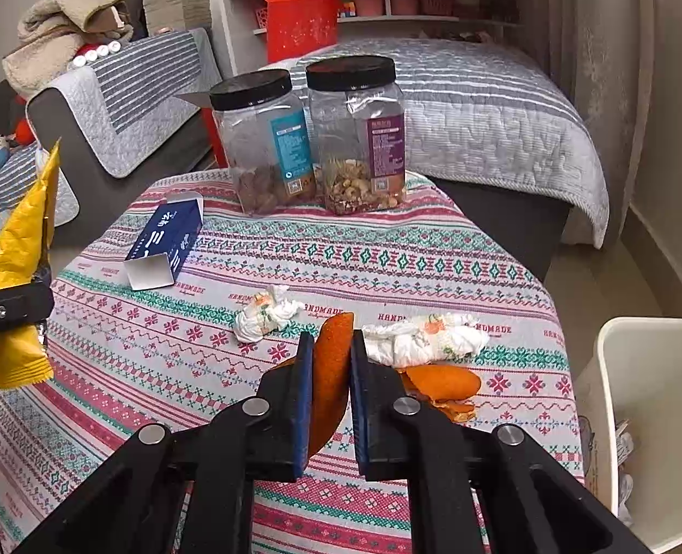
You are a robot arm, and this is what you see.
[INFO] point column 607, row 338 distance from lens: 23.1 cm.
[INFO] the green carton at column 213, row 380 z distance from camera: No green carton visible.
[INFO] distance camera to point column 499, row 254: 30.2 cm.
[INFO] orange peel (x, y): column 332, row 356
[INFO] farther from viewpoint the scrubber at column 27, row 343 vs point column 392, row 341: No scrubber visible.
